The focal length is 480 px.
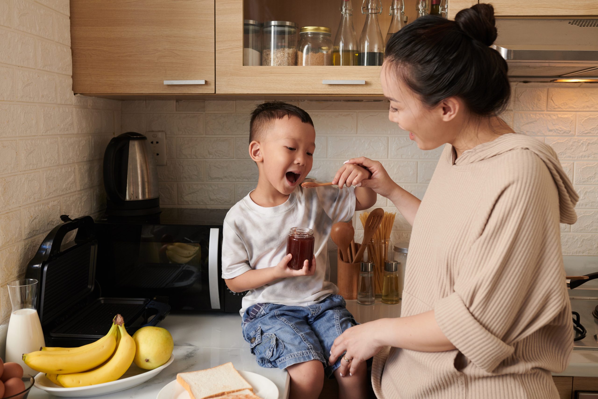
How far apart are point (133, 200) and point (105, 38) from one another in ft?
1.80

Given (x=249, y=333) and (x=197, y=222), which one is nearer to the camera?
(x=249, y=333)

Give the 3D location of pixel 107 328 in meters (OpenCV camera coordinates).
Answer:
(-0.54, 0.36, 1.36)

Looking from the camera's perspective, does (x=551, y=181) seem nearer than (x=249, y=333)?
Yes

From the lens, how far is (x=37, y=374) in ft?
3.92

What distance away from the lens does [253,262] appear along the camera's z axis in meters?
1.36

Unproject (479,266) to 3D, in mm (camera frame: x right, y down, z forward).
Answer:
(313, 116, 837)

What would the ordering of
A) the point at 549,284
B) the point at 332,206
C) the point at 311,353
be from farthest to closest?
the point at 332,206 > the point at 311,353 > the point at 549,284

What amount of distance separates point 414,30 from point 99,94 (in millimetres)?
1127

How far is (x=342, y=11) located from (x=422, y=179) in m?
0.72

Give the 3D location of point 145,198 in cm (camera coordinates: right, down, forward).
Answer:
(-55, 0, 174)

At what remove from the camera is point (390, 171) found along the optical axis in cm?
193

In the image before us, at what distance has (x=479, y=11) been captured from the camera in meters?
0.93

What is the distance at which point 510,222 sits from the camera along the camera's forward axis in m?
0.80

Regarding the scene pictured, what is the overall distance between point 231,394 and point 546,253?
717mm

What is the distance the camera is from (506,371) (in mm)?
891

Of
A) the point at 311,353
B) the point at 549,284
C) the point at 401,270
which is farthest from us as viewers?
the point at 401,270

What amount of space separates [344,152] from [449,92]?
103cm

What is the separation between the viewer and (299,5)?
1628 mm

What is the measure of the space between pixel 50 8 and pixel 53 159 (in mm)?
455

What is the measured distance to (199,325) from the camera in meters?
1.53

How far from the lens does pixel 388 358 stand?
1.15m
